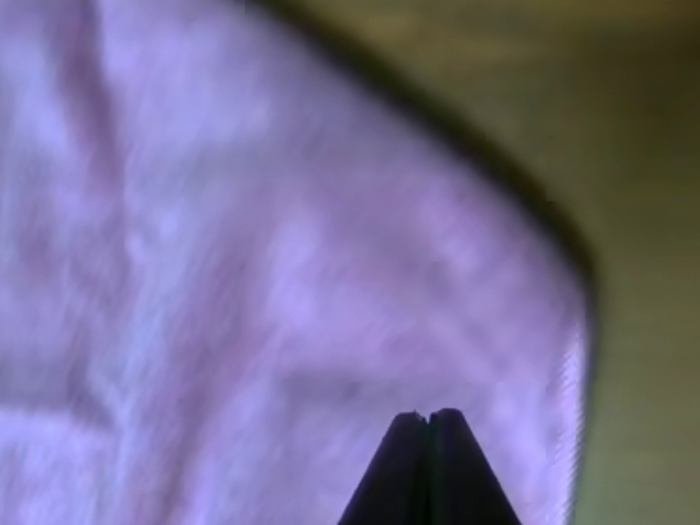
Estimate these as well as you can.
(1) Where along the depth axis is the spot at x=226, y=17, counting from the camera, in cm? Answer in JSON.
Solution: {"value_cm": 18.4}
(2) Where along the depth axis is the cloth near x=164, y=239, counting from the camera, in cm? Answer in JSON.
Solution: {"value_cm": 19.8}
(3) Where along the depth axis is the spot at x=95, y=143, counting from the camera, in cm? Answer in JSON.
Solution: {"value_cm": 20.1}
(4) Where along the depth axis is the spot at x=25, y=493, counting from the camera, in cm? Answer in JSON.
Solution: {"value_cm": 22.5}
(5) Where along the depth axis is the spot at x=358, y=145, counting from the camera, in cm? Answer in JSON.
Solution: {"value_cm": 17.8}
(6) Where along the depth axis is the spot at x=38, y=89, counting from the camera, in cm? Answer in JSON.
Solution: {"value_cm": 20.4}
